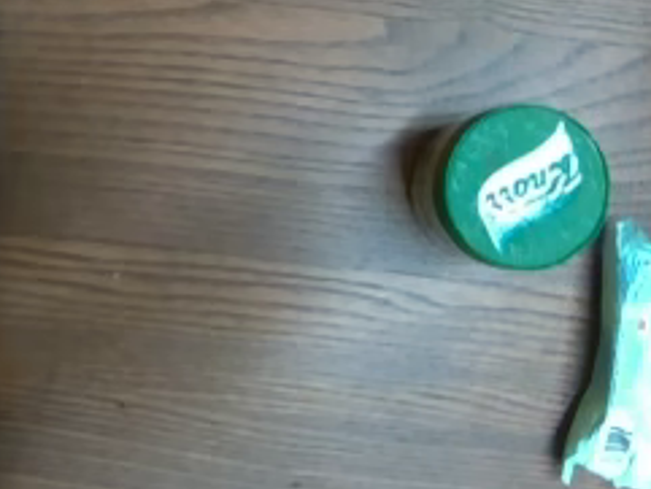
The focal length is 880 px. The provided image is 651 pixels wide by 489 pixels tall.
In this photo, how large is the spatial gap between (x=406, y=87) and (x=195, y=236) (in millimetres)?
124

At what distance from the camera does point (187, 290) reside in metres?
0.421

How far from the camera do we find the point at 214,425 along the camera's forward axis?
1.396 feet

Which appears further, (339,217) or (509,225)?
(339,217)

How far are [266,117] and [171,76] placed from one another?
1.95 inches

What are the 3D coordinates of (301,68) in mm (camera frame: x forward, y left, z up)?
(419, 12, 85)

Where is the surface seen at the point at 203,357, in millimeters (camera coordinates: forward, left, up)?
(423, 58, -53)

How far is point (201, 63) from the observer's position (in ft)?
1.364

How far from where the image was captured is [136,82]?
16.31 inches

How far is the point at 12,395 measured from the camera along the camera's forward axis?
1.375 feet

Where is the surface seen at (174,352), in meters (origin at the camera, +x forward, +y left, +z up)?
(0.422, 0.072, -0.051)

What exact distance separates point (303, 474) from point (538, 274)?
14.8 cm

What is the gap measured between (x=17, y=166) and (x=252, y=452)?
176mm

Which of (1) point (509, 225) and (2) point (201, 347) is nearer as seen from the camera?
(1) point (509, 225)

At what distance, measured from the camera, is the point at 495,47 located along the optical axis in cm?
42.4

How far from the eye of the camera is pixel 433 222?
1.221 ft

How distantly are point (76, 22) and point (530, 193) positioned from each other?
22.8 centimetres

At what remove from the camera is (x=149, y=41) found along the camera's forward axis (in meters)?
0.414

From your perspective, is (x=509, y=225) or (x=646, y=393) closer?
(x=509, y=225)

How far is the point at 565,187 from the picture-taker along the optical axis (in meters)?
0.337

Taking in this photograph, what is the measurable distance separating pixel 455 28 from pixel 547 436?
7.95 inches
